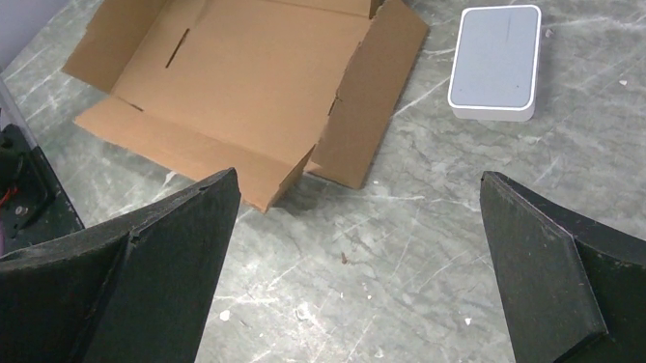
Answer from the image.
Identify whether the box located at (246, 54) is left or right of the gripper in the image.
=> left
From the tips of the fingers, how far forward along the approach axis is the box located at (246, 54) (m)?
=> 0.310 m
